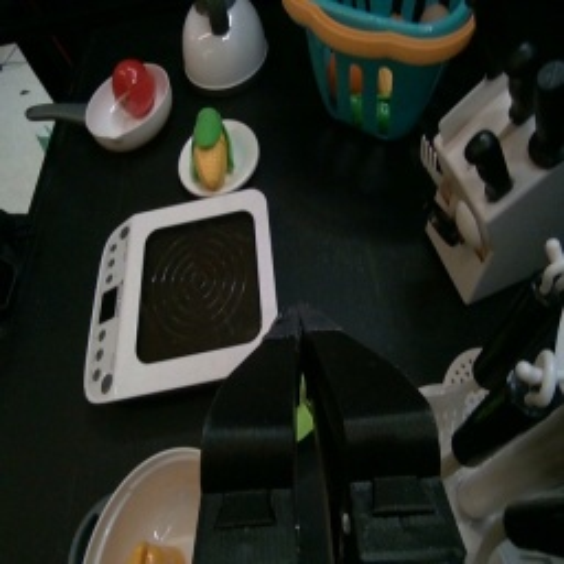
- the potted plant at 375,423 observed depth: potted plant not visible
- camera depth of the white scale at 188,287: 33.6 centimeters
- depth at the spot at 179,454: 24.7 centimeters
